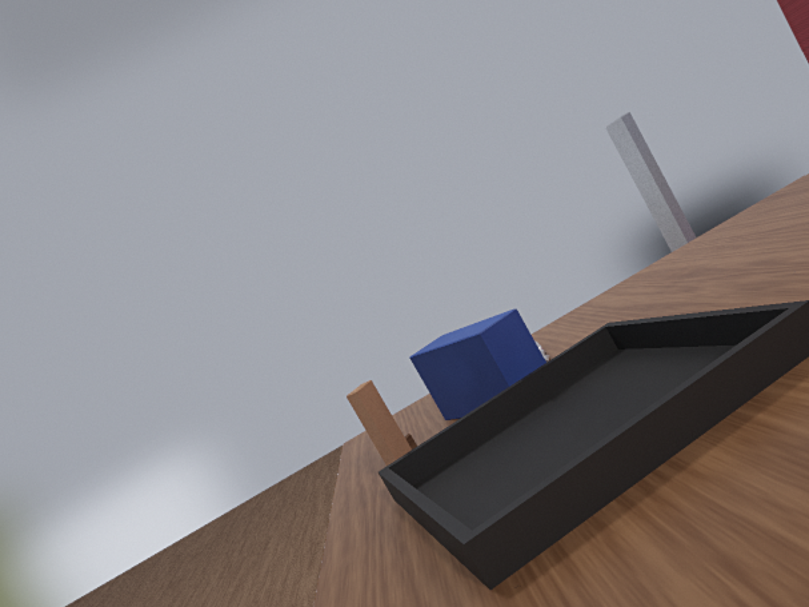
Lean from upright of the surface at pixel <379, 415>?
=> 1 degree.
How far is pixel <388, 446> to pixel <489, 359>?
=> 3.8 inches.
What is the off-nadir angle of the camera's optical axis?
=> 88 degrees.
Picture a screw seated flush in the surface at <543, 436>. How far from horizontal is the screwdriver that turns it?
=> 90 degrees.
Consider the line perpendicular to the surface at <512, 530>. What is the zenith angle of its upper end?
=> 90 degrees.
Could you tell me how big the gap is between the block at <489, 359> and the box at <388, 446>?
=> 2.7 inches.
